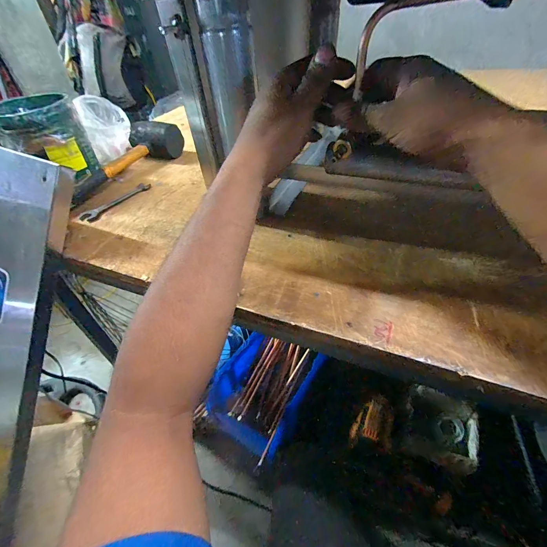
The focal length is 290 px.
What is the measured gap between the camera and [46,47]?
58.63 inches

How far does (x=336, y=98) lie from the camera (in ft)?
0.856

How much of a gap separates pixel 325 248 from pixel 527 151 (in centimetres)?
19.6

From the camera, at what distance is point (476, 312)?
0.870 ft

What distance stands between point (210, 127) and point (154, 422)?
1.001 feet

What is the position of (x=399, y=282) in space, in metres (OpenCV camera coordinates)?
(0.130, 0.010, 0.300)

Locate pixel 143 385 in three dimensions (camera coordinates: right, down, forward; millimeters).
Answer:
(-98, 84, 218)

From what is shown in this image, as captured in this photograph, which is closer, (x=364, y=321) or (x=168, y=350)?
(x=168, y=350)

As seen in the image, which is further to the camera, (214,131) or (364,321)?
(214,131)

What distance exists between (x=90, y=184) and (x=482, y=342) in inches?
23.27

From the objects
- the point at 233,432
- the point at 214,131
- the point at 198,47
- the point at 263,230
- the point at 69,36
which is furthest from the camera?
the point at 69,36

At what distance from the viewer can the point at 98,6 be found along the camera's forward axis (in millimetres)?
1021

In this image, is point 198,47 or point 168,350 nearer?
point 168,350

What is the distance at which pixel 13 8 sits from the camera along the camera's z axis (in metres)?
1.397

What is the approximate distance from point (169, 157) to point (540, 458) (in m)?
0.877

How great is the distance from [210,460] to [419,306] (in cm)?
83.1

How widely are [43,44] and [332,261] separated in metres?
2.072

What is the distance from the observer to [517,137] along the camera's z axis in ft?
0.615

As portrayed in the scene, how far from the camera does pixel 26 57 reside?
60.67 inches

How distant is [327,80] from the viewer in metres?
0.255

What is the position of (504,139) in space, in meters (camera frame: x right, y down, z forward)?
(0.151, -0.088, 0.189)

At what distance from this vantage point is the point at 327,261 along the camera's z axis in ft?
1.091

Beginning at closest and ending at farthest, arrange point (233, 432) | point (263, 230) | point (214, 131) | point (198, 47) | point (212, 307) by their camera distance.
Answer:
point (212, 307) → point (198, 47) → point (214, 131) → point (263, 230) → point (233, 432)
